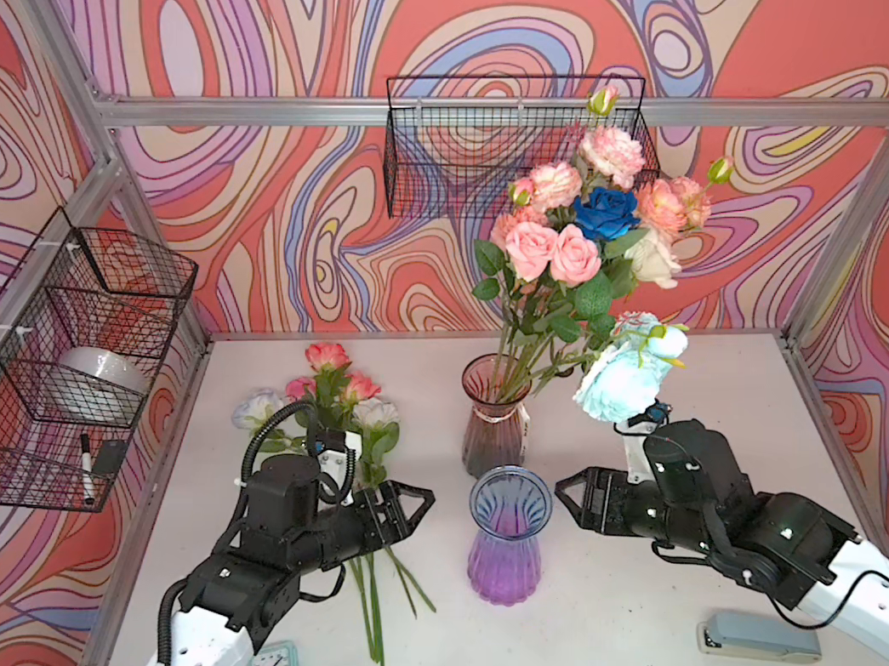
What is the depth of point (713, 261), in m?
1.17
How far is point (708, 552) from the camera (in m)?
0.56
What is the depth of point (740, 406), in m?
1.13
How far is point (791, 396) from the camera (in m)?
1.16
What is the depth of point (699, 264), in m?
1.17
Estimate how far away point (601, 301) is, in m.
0.62
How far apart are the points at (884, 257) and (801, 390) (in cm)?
26.6
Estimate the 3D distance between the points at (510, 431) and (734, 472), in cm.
43.8
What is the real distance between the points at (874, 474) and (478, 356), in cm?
70.3
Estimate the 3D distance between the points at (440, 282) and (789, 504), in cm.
80.8
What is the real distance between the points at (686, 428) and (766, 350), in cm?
80.1
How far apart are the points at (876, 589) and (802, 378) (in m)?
0.87
